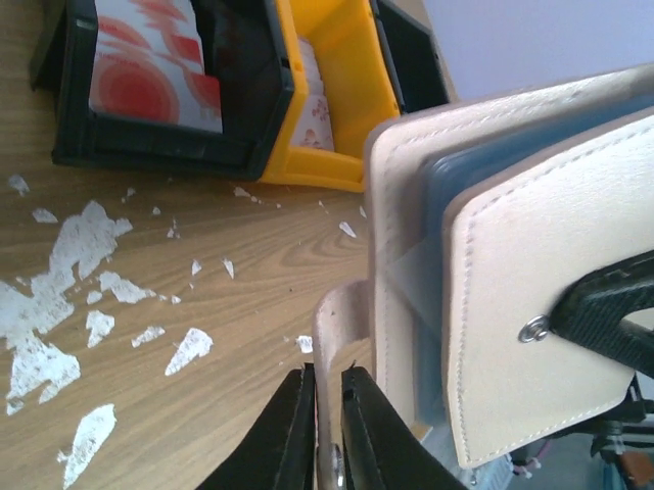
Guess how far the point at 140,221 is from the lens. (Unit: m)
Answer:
Close to 0.236 meters.
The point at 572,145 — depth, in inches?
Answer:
2.7 inches from the camera.
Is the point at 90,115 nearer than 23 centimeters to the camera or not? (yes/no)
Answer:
Yes
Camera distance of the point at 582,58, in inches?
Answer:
The depth is 23.7 inches.
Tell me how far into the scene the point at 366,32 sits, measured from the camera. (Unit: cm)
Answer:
Approximately 34.4 centimeters.
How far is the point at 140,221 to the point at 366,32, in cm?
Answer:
roughly 24.9 centimeters
